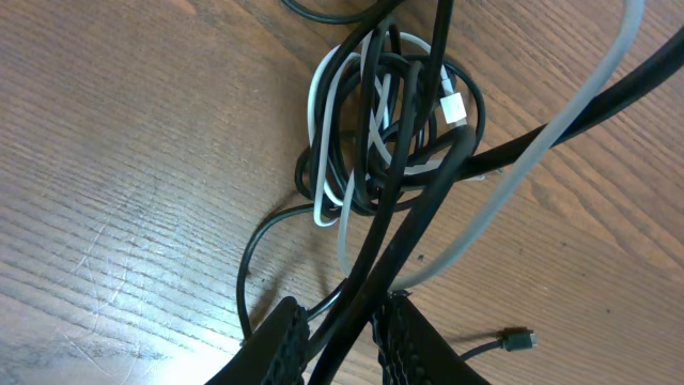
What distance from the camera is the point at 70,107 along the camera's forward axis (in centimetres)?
17.7

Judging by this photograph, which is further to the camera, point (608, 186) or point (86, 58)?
point (608, 186)

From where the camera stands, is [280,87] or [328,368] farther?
[280,87]

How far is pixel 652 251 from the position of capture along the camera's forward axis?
28.2cm

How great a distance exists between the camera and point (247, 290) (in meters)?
0.208

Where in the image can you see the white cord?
(324,131)

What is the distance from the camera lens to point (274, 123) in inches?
7.94

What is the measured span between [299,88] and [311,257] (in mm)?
102

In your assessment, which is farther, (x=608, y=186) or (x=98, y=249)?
(x=608, y=186)

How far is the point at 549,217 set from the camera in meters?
0.255

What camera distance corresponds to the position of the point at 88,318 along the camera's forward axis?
0.619 ft

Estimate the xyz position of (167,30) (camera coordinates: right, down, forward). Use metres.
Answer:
(-0.095, -0.087, 0.184)

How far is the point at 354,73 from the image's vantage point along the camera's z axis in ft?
0.617

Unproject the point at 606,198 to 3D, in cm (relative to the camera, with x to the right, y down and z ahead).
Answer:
(20.2, 0.4, 26.5)

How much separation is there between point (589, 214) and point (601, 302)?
0.243 feet

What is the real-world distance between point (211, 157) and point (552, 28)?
9.59 inches

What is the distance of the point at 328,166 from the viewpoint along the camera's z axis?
0.184m

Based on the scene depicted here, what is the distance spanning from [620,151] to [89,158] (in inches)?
14.06
